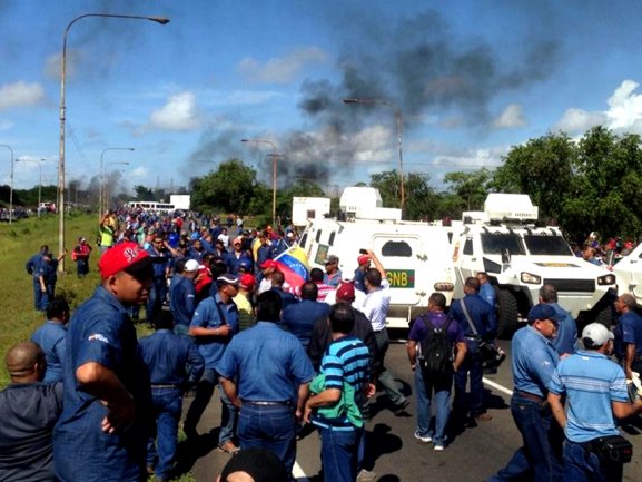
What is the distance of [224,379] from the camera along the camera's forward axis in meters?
4.96

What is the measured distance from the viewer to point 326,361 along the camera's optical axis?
489cm

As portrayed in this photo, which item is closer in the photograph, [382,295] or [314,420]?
[314,420]

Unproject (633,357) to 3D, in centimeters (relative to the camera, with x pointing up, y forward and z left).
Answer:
(-123, 775, -328)

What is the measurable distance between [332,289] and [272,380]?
484 centimetres

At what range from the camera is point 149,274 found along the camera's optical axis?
3357mm

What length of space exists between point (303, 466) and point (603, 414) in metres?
3.02

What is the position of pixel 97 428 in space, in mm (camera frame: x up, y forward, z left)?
(-795, 3145, 950)

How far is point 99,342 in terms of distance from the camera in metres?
2.97

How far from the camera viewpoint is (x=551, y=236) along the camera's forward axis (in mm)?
15185

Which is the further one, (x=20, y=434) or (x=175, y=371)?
(x=175, y=371)

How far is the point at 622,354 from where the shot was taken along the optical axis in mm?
8008

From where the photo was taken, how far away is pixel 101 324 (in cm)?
304

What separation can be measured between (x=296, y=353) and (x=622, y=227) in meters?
23.4

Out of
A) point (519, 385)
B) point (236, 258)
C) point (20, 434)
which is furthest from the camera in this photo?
point (236, 258)

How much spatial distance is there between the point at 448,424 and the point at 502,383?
8.24ft

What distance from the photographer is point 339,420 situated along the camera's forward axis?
4863mm

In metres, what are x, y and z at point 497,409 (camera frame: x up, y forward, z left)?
(-2.02, 8.88, -2.13)

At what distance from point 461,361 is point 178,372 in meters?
2.85

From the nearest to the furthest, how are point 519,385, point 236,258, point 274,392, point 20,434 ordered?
point 20,434 < point 274,392 < point 519,385 < point 236,258

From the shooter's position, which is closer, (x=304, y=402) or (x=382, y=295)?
(x=304, y=402)

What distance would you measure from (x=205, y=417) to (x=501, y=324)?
22.0ft

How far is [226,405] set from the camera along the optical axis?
7006 millimetres
